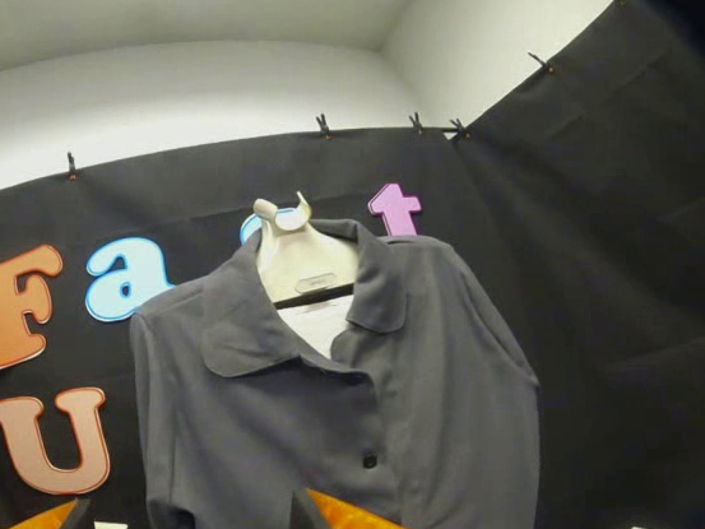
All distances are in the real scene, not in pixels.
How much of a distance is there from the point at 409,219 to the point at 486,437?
0.900 m

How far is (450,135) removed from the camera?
1.586m

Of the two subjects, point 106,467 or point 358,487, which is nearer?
point 358,487

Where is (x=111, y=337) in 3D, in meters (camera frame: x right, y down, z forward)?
(-0.561, 0.192, 0.830)

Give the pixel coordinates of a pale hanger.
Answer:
(302, 255)

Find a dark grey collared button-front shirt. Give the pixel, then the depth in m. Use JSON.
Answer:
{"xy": [343, 431], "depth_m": 0.368}

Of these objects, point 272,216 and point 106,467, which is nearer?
point 272,216

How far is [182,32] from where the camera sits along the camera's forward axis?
6.038 ft

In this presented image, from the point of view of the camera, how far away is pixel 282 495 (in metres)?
0.321

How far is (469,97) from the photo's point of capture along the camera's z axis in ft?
6.829

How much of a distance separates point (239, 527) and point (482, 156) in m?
1.533

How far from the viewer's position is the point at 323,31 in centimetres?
228.0

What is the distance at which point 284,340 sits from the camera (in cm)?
38.1

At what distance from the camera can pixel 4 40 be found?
119.1 centimetres

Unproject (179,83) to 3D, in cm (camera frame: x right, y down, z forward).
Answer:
(-75.8, -109.2, 177.1)

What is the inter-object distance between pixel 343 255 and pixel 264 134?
904 millimetres

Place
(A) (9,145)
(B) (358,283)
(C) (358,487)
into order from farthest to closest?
1. (A) (9,145)
2. (B) (358,283)
3. (C) (358,487)

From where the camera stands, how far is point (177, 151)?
1077 millimetres

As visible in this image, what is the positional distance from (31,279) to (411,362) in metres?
0.924
